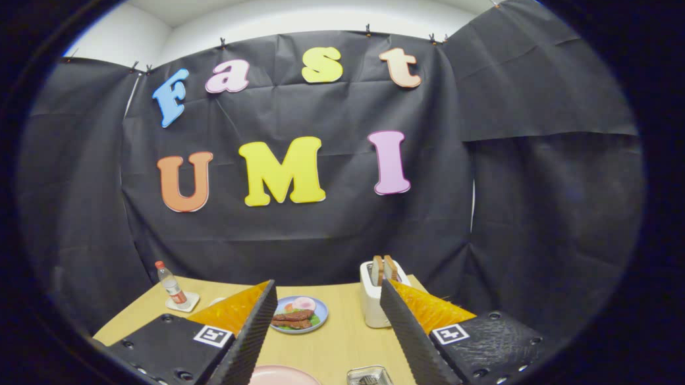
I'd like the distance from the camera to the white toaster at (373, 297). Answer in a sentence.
It's about 452 millimeters away.
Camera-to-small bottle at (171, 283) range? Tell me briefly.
Approximately 462 millimeters.
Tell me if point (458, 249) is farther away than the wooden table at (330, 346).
yes
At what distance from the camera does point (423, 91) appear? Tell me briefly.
Close to 811 millimeters.
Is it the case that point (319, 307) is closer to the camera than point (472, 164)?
yes
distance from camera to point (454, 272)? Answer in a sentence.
Point (454, 272) sits about 863 millimeters away.
